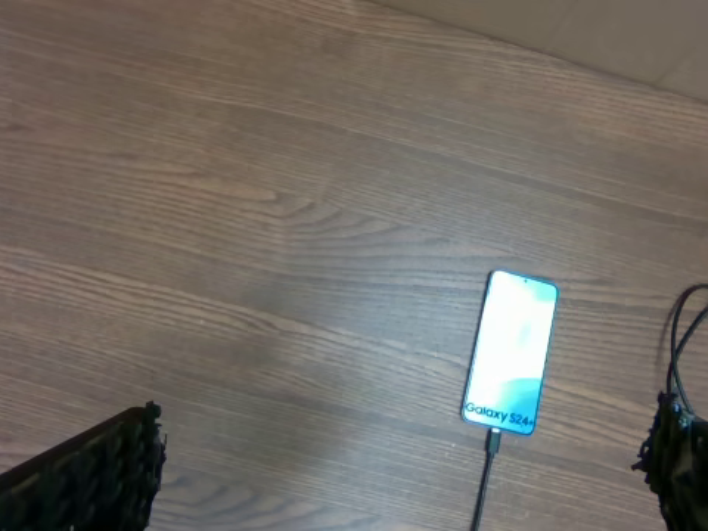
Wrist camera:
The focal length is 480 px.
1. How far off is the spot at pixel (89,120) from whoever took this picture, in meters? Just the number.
0.511
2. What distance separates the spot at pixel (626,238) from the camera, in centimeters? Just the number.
51.6
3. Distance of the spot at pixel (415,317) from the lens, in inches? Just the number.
19.2
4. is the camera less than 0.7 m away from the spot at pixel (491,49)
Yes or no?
Yes.
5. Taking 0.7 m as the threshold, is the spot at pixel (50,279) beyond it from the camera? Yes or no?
No.
